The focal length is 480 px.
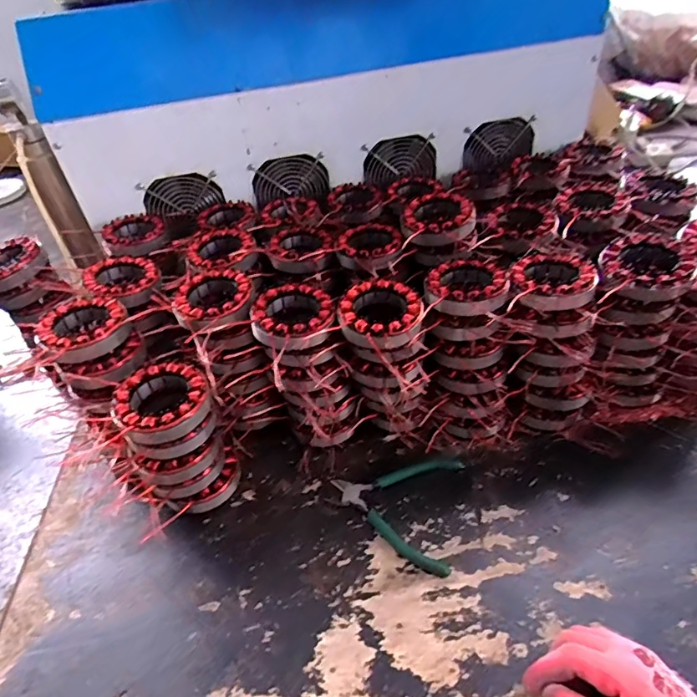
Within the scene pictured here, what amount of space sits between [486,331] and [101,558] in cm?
45.9

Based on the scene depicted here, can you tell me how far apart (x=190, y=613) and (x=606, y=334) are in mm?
498

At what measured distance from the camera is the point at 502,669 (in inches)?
15.29

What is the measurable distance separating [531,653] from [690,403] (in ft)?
1.185

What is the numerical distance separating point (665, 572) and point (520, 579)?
130 mm

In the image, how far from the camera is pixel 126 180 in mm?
666

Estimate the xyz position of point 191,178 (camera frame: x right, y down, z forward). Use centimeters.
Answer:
(-22.6, -24.5, 68.7)

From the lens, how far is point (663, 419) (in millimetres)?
556

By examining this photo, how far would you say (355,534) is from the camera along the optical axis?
49.4 cm

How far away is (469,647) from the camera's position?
0.404 meters

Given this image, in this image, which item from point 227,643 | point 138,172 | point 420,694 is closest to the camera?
point 420,694

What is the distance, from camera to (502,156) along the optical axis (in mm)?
741

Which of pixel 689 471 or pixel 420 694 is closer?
pixel 420 694

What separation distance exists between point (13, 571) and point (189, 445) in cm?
22.6

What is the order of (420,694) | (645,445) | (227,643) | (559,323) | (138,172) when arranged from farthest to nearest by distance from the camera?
(138,172), (645,445), (559,323), (227,643), (420,694)

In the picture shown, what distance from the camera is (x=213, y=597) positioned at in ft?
1.492

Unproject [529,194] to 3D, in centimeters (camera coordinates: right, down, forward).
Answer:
(25.2, -21.5, 66.5)

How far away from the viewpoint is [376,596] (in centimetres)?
44.4

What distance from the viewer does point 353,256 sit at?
0.576 metres

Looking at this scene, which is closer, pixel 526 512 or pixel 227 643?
pixel 227 643

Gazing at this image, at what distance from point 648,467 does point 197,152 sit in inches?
27.17

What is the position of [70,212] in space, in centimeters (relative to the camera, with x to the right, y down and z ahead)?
(-41.8, -20.4, 71.7)

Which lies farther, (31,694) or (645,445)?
(645,445)
